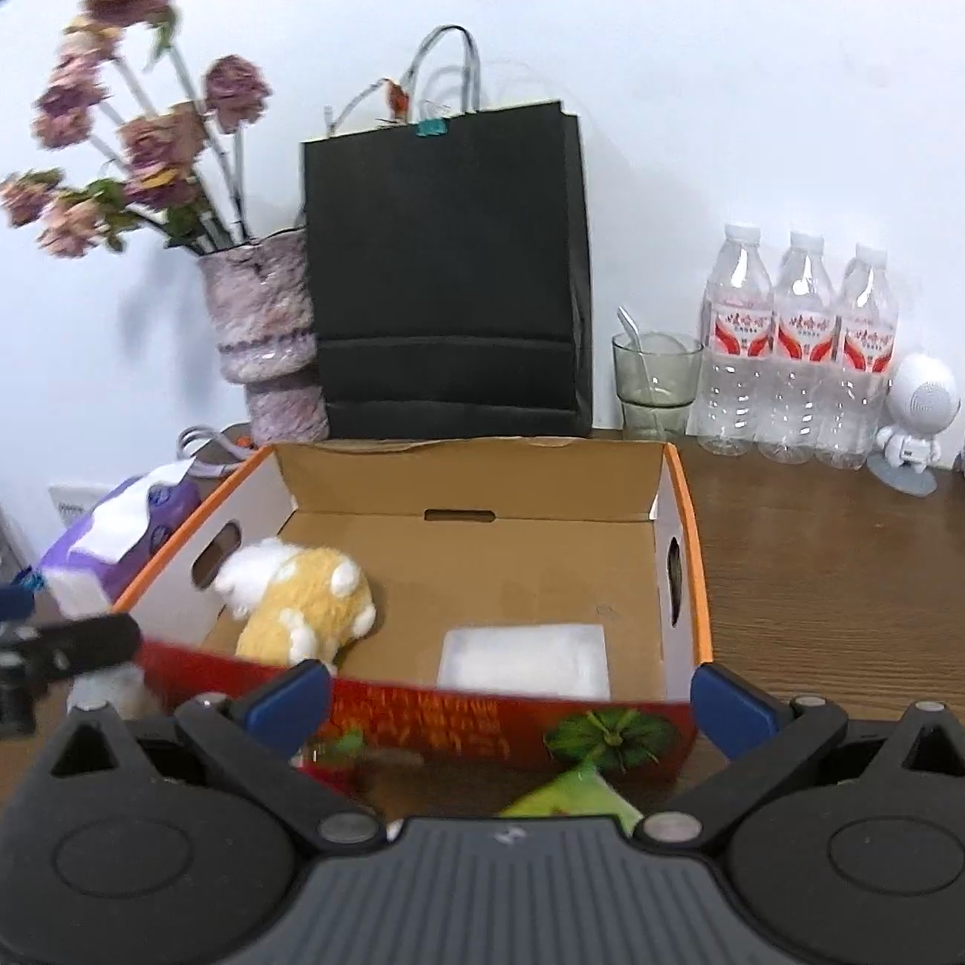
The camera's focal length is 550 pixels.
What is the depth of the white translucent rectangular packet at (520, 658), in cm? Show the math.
Physical size ≈ 8.3 cm
Edges: (442, 654), (607, 663)
Apparent size = √((607 - 442)² + (663 - 654)²) = 165 px
Distance = focal length · physical size / apparent size = 550 · 8.3 / 165 = 27.7 cm
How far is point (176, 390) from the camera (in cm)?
71.6
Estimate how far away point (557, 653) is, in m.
0.271
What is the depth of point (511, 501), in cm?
43.3
